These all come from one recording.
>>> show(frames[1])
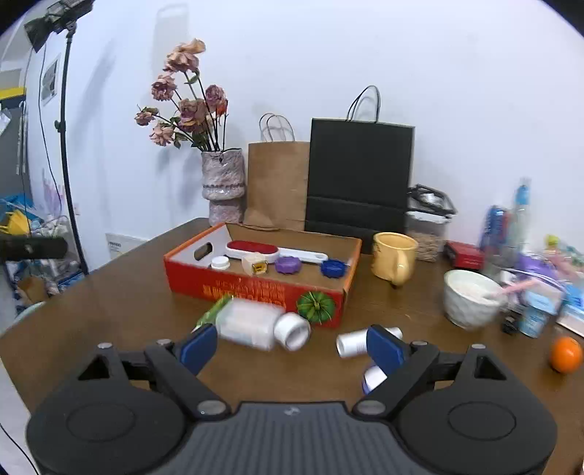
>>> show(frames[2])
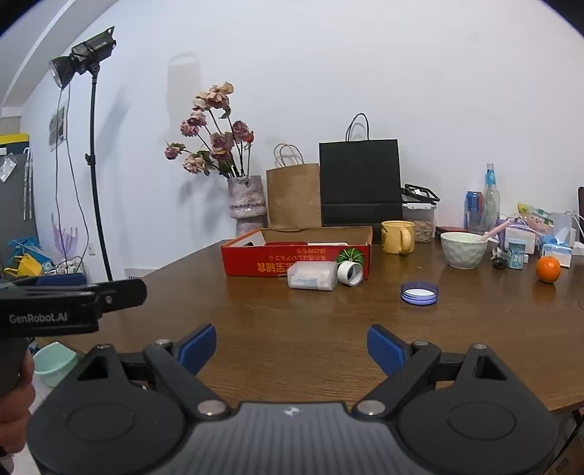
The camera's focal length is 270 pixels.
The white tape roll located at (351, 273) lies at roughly 500 mm from the camera.
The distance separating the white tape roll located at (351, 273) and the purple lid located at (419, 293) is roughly 136 mm.
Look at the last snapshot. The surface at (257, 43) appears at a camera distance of 815 mm.
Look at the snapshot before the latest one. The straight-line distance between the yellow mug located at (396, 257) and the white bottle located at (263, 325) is 301 mm.
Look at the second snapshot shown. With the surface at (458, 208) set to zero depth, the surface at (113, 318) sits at -366 mm.
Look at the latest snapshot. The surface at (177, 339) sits 361 mm from the camera.
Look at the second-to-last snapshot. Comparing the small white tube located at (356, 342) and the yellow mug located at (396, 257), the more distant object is the yellow mug.
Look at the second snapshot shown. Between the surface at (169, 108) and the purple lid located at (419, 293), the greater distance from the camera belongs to the surface at (169, 108).
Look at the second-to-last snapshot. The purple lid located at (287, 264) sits 553 mm from the camera.
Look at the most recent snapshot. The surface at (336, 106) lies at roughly 825 mm from the camera.
